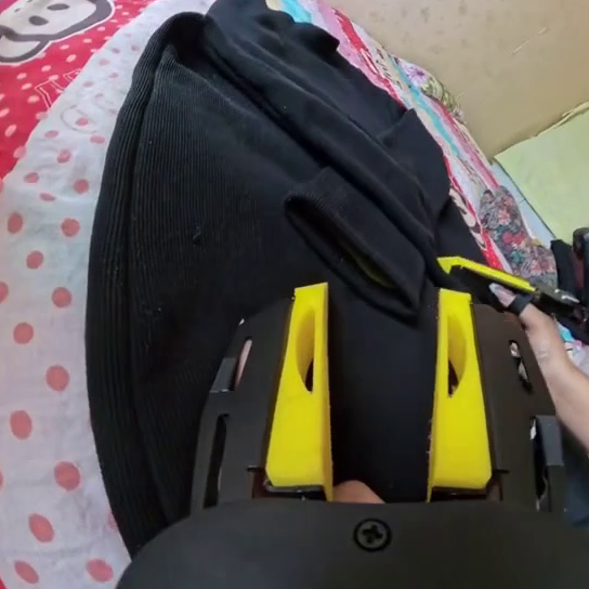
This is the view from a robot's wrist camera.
Prompt: Camera distance of pixel [409, 351]? Report lengths in centimetres. Digits only.
Response: 18.6

Prompt: Camera distance of pixel [305, 95]? Report lengths in centimetres. Digits only.
Response: 22.7

Prompt: Looking at this photo, what's the depth of pixel [544, 167]? Report lengths in centimetres. Digits only.
Response: 156.5

